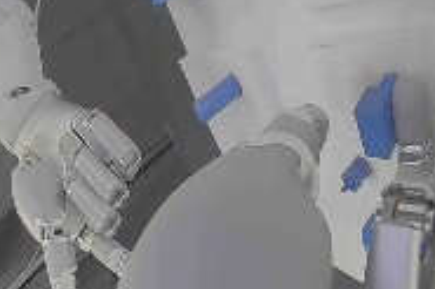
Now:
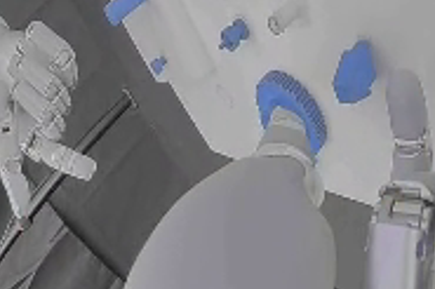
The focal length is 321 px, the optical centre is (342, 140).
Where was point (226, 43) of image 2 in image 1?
[350, 188]
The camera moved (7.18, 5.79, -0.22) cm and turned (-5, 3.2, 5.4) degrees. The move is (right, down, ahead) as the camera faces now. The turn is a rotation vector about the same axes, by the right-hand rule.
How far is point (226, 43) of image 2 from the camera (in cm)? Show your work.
Same point in image 1: (350, 188)
Lens distortion: too large to triangulate
Depth by eye ~ 20.1 cm
